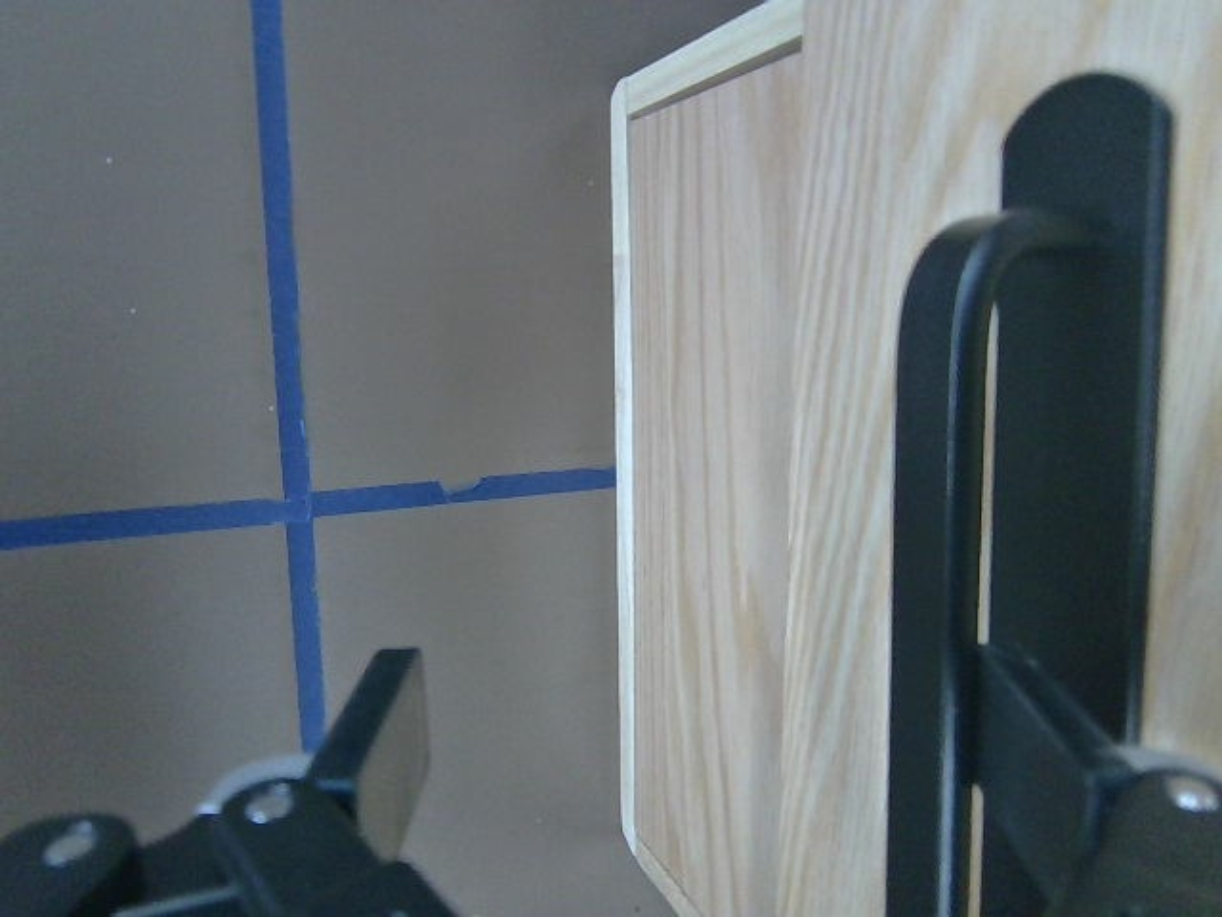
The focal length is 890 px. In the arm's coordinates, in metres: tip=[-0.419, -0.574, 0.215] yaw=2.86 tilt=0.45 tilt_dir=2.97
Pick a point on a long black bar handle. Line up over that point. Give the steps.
Long black bar handle: at (957, 276)
Where the gripper would land: (431, 477)
Gap right in the image ≈ 0.028 m
Gap up in the image ≈ 0.068 m
Image right, in the arm's axes = (cos(yaw), sin(yaw)) = (cos(2.86), sin(2.86)) = (-0.961, 0.278)
Image up, in the arm's axes = (-sin(yaw), cos(yaw)) = (-0.278, -0.961)
Move = gap right * image right + gap up * image up = 0.028 * (-0.961, 0.278) + 0.068 * (-0.278, -0.961) = (-0.046, -0.058) m
New position = tip + move = (-0.419, -0.574) + (-0.046, -0.058) = (-0.465, -0.632) m
Length of the move = sqrt((-0.046)^2 + (-0.058)^2) = 0.074 m
Already lined up (within 0.02 m)? 0.074 >= 0.02, so no
